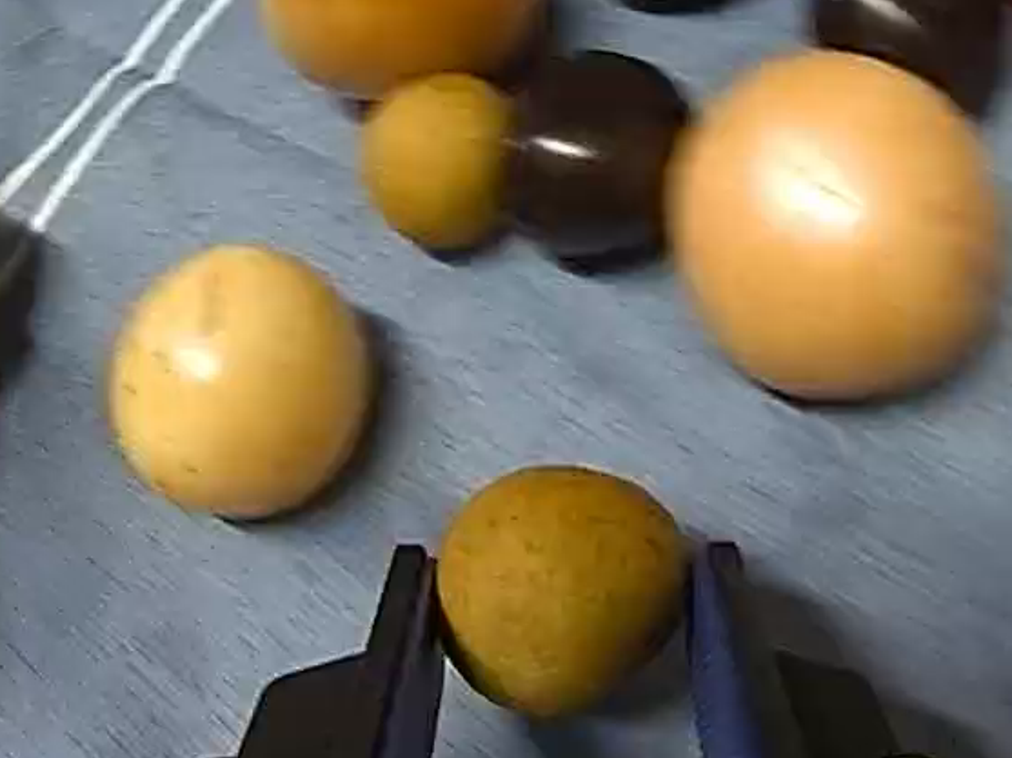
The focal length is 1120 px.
Sweeping your eyes across the image from left to right, which do you reach first, the pale yellow fruit at (238, 379) or the small ochre ball at (438, 160)?
[a] the pale yellow fruit
[b] the small ochre ball
Answer: a
Which direction, right or left as seen by the camera, moves the pale yellow fruit at (238, 379) horizontally farther from the small ochre ball at (438, 160)?
[a] left
[b] right
Answer: a
